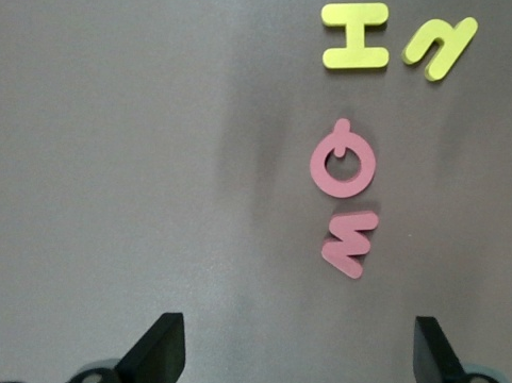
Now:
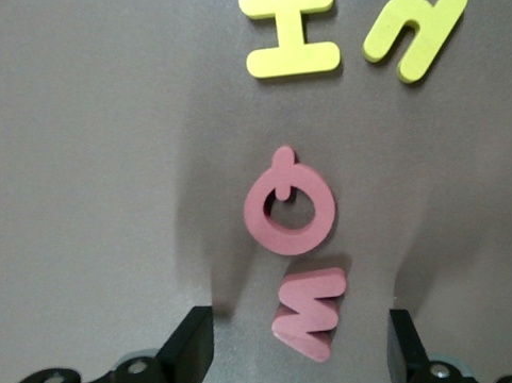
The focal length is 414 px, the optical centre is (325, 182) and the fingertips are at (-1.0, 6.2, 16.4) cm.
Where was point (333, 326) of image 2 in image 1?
[366, 251]
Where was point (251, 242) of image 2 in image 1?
[313, 185]
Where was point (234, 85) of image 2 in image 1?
[310, 72]
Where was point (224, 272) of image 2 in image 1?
[288, 207]
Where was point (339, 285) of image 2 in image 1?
[373, 221]
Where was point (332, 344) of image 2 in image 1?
[364, 264]
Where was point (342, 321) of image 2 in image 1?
[371, 249]
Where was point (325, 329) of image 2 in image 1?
[360, 253]
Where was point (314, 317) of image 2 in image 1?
[353, 244]
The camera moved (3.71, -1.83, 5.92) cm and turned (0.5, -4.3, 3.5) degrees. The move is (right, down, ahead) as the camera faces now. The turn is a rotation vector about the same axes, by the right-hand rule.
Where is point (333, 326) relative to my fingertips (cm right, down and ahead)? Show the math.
Same point in image 1: (366, 251)
Lens distortion: small
Without the rotation = (366, 251) rotated by (-0.5, 4.3, -3.5) degrees = (402, 252)
Shift in y = 252 − 326 = -74 px
Pixels from centre = 252 − 182 = 70 px
Depth = (focal length × move down − pixels from centre × move ahead) ÷ shift = (414 × (-1.83) − 70 × 5.92) ÷ (-74) = (-757.62 − 414.4) ÷ (-74) = -1172.02 ÷ (-74) = 15.8 cm
Right of the camera = (x − centre x) × depth ÷ focal length = (333 − 325) × 15.8 ÷ 414 = 0.3 cm
Down from the camera = (y − centre y) × depth ÷ focal length = (326 − 182) × 15.8 ÷ 414 = 5.5 cm
Offset = (right, down, depth) − fingertips = (0.3, 5.5, 15.8) − (-1.0, 6.2, 16.4) = (1.3, -0.7, -0.6) cm
Would the fingertips close on that exact spot? yes
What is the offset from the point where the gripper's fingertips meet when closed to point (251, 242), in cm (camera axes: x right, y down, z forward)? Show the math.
Same point in image 1: (313, 185)
Lens distortion: small
Without the rotation = (313, 185) rotated by (-0.5, 4.3, -3.5) degrees = (344, 188)
Shift in x = 344 − 251 = 93 px
Pixels from centre = 344 − 325 = 19 px
Depth = (focal length × move right − pixels from centre × move ahead) ÷ shift = (414 × 3.71 − 19 × 5.92) ÷ 93 = (1535.94 − 112.48) ÷ 93 = 1423.46 ÷ 93 = 15.3 cm
Right of the camera = (x − centre x) × depth ÷ focal length = (251 − 325) × 15.3 ÷ 414 = -2.7 cm
Down from the camera = (y − centre y) × depth ÷ focal length = (242 − 182) × 15.3 ÷ 414 = 2.2 cm
Offset = (right, down, depth) − fingertips = (-2.7, 2.2, 15.3) − (-1.0, 6.2, 16.4) = (-1.7, -4.0, -1.1) cm
Would the fingertips close on that exact spot? no
